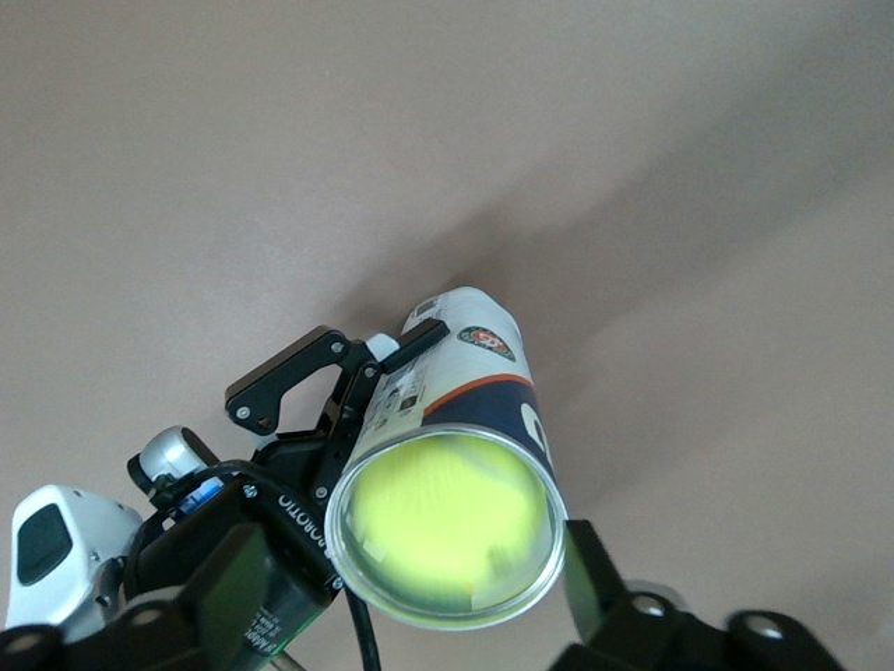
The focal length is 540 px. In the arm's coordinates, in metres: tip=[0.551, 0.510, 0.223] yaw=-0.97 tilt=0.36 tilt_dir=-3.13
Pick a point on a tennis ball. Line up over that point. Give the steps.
Tennis ball: at (449, 523)
Spot straight below the gripper: (433, 481)
Error right in the picture: about 0.005 m
Error up in the picture: about -0.016 m
Picture right, in the arm's axes = (cos(yaw), sin(yaw)) = (cos(-0.97), sin(-0.97)) = (0.565, -0.825)
Picture up, in the arm's axes = (-sin(yaw), cos(yaw)) = (0.825, 0.565)
Move = error right * picture right + error up * picture up = 0.005 * (0.565, -0.825) + (-0.016) * (0.825, 0.565) = (-0.010, -0.013) m
Goal = tip + move = (0.551, 0.510) + (-0.010, -0.013) = (0.541, 0.497) m
Length of the move = sqrt((-0.010)^2 + (-0.013)^2) = 0.016 m
Lined up to begin with (within 0.02 m)? 0.016 < 0.02, so yes
